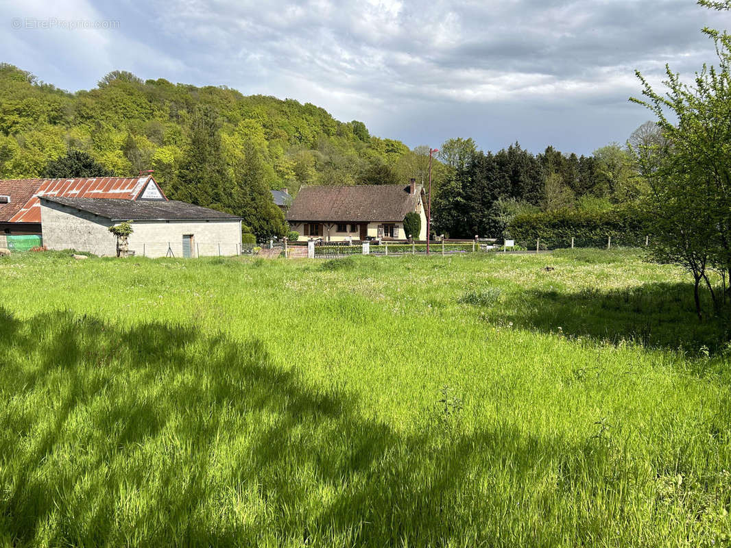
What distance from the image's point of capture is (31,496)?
100 inches

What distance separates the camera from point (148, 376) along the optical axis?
475cm

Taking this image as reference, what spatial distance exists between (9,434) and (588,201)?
169ft

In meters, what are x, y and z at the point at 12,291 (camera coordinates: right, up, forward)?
(-9.09, -0.45, 10.65)

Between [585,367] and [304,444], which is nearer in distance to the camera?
[304,444]

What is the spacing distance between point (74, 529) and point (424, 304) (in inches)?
356

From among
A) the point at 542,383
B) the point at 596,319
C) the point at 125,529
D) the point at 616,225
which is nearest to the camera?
the point at 125,529

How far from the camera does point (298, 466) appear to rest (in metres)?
2.89

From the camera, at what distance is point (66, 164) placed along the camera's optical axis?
1997 inches

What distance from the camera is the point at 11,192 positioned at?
1634 inches

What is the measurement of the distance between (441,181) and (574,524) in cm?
6541

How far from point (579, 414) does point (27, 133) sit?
88.0 metres

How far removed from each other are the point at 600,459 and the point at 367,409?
1996 millimetres

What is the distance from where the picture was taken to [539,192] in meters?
54.1

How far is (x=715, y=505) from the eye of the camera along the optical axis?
8.54 feet

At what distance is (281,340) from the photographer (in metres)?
6.74

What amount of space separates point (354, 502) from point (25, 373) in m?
4.28

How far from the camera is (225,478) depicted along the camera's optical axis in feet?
9.00

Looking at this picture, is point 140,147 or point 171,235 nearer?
point 171,235

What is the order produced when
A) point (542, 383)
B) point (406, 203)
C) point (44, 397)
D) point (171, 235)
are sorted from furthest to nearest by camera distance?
point (406, 203)
point (171, 235)
point (542, 383)
point (44, 397)

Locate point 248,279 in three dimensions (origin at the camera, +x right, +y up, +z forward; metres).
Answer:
(-4.21, -0.21, 14.92)

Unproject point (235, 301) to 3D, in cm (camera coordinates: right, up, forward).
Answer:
(-318, -68, 1012)

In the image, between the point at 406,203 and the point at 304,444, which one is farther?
the point at 406,203
